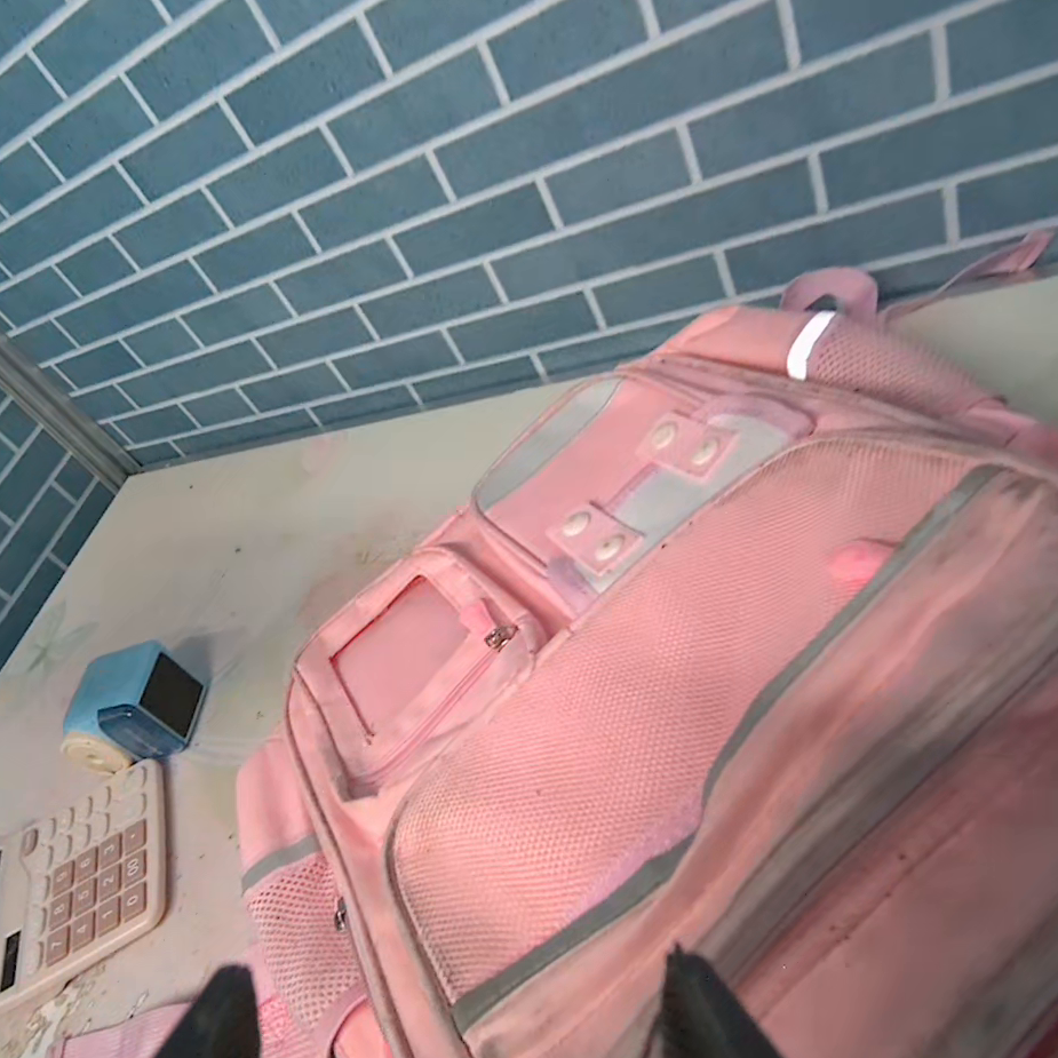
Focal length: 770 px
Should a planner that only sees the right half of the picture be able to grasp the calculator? No.
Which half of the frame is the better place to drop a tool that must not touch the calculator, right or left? Right.
